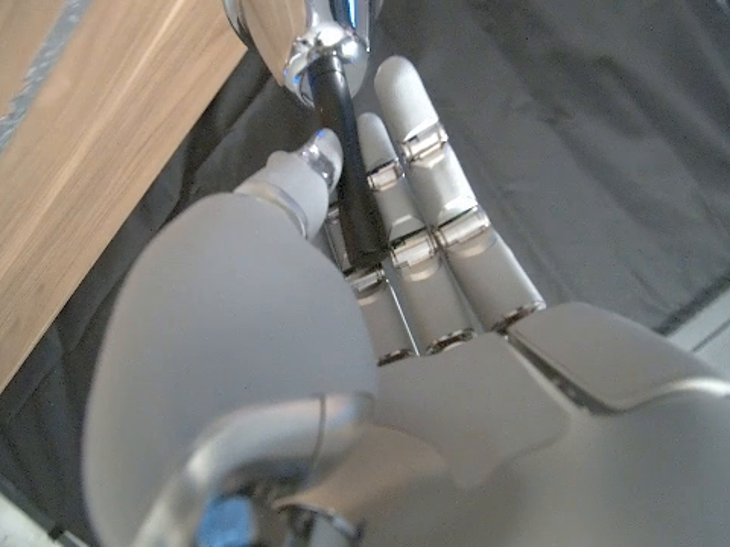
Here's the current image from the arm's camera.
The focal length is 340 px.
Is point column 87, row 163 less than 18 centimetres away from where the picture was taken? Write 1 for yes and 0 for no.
0
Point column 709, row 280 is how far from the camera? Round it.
Around 60 centimetres.
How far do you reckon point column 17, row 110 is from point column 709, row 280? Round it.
Around 98 centimetres.
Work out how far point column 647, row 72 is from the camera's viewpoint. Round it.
Around 55 centimetres.
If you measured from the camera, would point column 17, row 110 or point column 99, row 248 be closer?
Point column 17, row 110.
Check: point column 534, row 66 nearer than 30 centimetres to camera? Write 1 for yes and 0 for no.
0
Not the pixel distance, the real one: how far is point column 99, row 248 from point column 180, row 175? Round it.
Around 20 centimetres.
